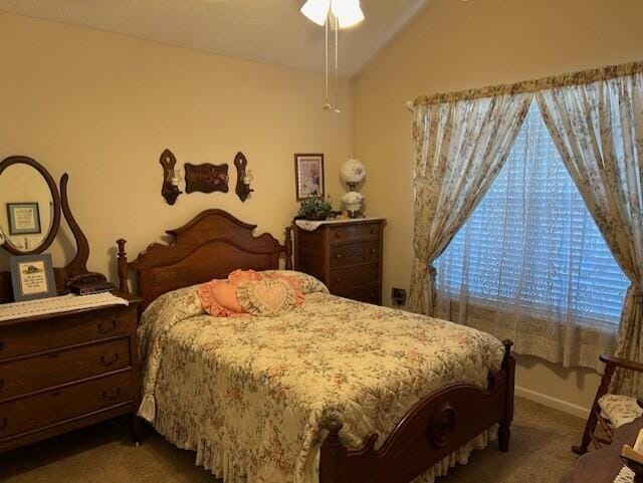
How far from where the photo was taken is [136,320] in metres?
2.69

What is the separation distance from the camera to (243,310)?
2.92 metres

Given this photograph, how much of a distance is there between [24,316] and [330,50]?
282cm

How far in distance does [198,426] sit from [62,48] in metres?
2.23

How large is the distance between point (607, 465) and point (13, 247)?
2825 mm

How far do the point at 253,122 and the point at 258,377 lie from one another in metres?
2.19

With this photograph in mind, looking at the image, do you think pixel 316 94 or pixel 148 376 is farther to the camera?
pixel 316 94

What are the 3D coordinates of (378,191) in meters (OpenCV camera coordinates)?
(0.49, -0.44, 4.19)

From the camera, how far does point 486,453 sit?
266cm

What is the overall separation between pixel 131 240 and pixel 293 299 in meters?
1.11

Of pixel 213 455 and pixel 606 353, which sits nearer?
pixel 213 455

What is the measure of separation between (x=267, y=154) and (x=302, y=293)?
1.17 metres

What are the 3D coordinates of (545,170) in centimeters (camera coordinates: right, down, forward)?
(145, -46, 313)

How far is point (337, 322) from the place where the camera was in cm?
275

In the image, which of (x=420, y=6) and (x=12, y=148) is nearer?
(x=12, y=148)

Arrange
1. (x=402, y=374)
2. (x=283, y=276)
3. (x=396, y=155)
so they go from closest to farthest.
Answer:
(x=402, y=374)
(x=283, y=276)
(x=396, y=155)

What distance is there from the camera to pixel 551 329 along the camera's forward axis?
125 inches

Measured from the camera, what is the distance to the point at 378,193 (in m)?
4.19

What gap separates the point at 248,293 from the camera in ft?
9.68

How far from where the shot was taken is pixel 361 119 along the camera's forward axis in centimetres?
429

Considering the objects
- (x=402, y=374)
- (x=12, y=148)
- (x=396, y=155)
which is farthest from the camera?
(x=396, y=155)

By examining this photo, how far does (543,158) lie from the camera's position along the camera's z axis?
3.13m

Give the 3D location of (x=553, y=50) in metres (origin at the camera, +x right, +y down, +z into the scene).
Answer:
(1.45, -1.19, 3.01)
